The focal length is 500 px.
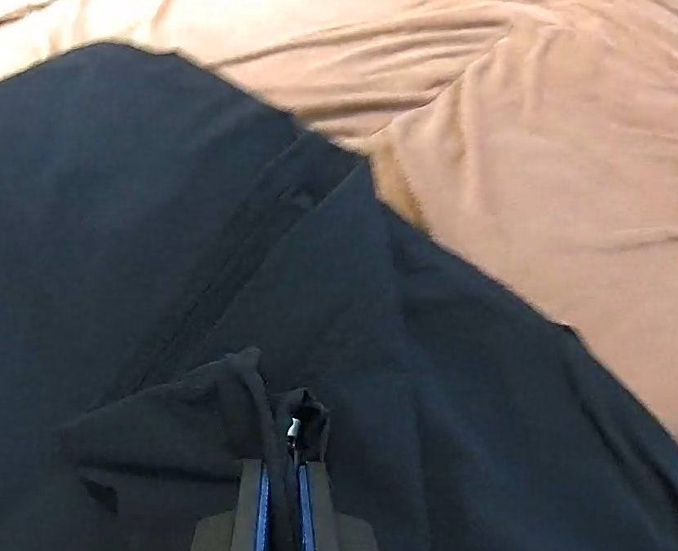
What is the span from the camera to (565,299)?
0.20 metres

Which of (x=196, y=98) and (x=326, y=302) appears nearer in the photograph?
(x=326, y=302)

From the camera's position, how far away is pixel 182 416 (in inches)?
5.40

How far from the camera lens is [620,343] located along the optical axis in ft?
0.61

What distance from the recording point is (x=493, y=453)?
0.462ft

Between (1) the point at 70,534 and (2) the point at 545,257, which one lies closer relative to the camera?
(1) the point at 70,534

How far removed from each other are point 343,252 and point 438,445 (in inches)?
2.79

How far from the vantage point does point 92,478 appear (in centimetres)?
13.7

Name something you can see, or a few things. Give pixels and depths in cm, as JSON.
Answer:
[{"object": "orange fleece blanket", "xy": [574, 125], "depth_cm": 27.0}, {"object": "dark navy woven pants", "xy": [93, 305], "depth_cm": 17.0}]

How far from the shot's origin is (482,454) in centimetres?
13.9

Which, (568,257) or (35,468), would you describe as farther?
(568,257)

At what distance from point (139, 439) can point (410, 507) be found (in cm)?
7.9

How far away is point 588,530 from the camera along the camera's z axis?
127 millimetres

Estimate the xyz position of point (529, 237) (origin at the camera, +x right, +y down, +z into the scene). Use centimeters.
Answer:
(8.4, -1.8, 21.7)

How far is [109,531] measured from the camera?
0.13 metres

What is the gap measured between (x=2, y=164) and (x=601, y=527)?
0.29 m

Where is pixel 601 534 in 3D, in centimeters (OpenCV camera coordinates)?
(8.1, 7.3, 12.6)

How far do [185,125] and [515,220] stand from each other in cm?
15.1
